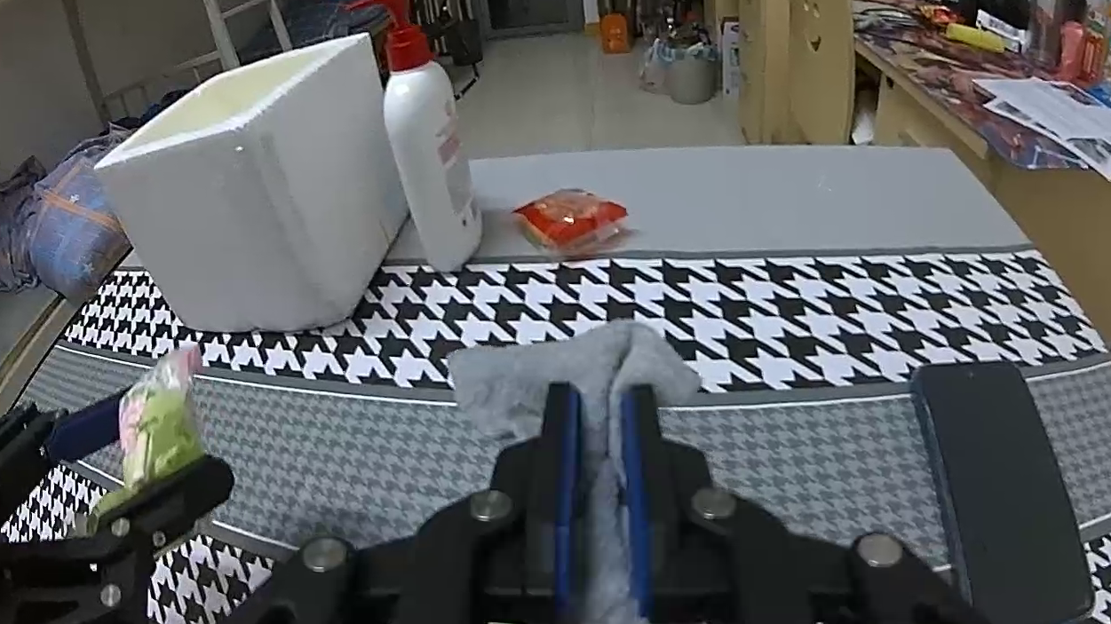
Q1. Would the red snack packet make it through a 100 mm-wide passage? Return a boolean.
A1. true

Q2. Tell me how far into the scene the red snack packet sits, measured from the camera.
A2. 380 mm

